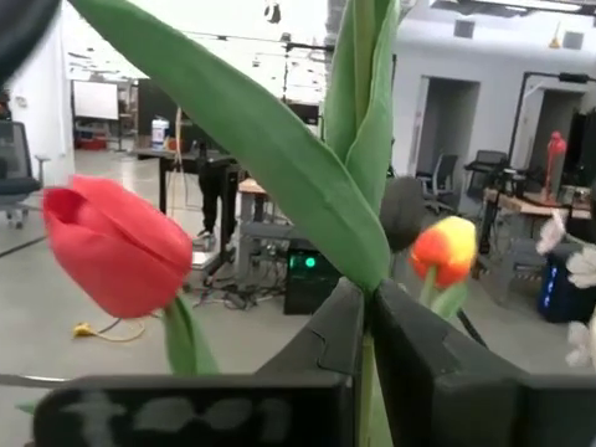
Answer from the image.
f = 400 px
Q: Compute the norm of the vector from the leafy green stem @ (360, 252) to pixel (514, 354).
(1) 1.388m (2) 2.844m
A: 2
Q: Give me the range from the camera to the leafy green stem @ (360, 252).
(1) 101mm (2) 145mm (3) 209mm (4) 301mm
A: 1
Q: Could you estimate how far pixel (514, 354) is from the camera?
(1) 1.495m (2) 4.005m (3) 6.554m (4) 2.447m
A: 4
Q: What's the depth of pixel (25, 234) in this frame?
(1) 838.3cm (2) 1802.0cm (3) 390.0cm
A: 3
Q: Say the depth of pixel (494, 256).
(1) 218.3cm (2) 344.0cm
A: 2
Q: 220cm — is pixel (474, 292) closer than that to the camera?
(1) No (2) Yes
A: 1
